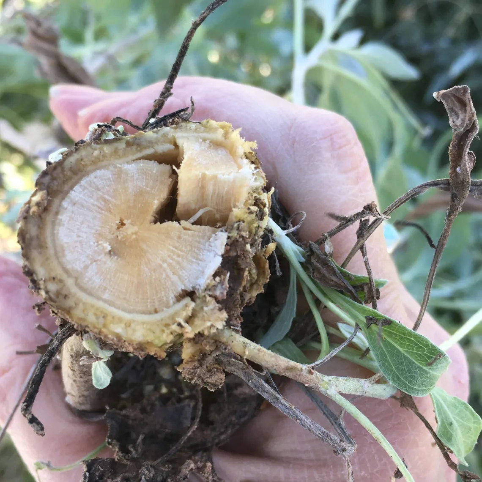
- The white fibrous root @ x=150, y=234 — how wide is it in reality?
A: 32 mm B: 52 mm
- B: 52 mm
- How far from the camera would you say the white fibrous root @ x=150, y=234 is?
A: 203 mm B: 124 mm
- B: 124 mm
- To grasp the twig @ x=300, y=368, what opening width is needed?
- 3 mm.
- Tell me how long the twig @ x=300, y=368 is, end to end.
A: 64 mm B: 38 mm C: 22 mm D: 108 mm
- B: 38 mm
